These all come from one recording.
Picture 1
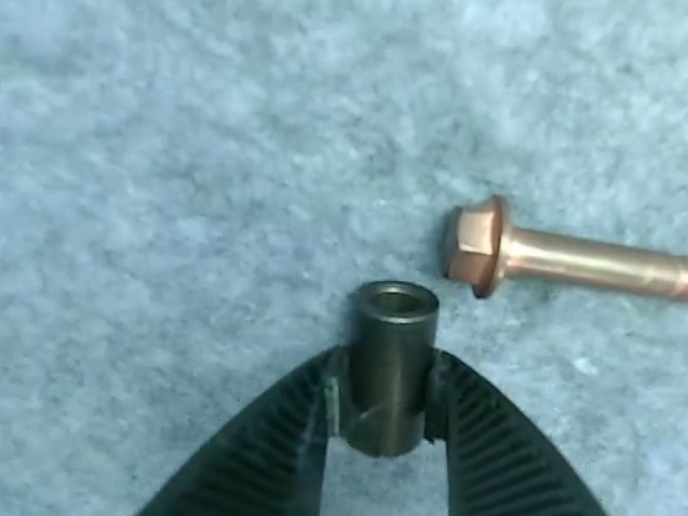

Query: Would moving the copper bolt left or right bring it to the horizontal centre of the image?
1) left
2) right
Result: 1
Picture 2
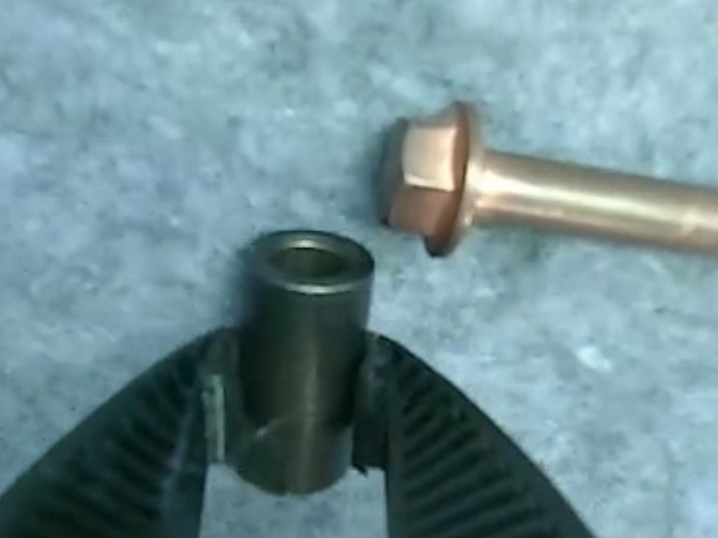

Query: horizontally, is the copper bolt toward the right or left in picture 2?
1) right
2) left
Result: 1
